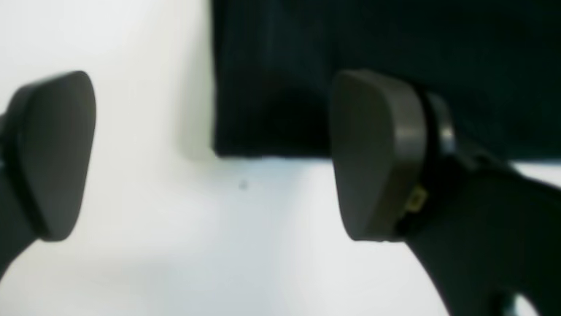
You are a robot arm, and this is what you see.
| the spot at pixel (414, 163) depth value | 7 cm |
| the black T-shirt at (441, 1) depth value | 14 cm |
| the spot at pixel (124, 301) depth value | 14 cm |
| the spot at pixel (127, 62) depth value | 15 cm |
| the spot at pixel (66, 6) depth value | 15 cm |
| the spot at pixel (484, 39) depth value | 14 cm |
